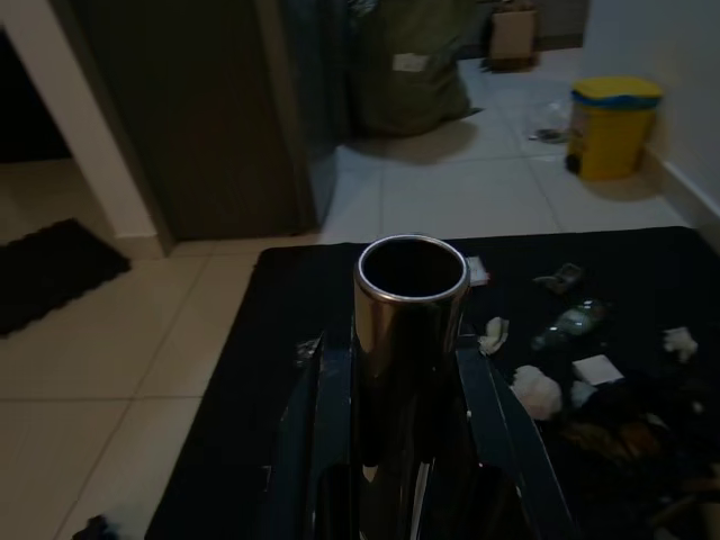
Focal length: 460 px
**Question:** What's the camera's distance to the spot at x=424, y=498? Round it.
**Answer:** approximately 9cm

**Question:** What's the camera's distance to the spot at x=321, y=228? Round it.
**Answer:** approximately 142cm

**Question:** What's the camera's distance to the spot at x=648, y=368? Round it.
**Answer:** approximately 88cm

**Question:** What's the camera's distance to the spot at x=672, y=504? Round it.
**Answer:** approximately 68cm

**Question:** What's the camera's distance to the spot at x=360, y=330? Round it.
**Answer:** approximately 8cm

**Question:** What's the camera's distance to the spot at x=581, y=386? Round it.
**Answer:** approximately 86cm

